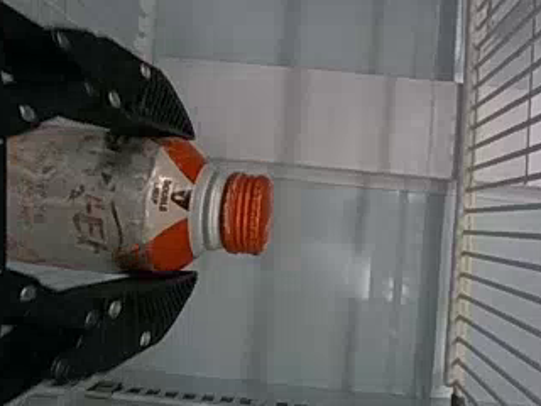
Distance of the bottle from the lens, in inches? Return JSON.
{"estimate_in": 5.5}
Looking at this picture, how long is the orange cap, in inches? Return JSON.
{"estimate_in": 1.3}
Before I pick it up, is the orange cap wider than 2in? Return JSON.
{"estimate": false}
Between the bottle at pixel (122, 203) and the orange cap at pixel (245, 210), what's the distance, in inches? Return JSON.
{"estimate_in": 1.9}
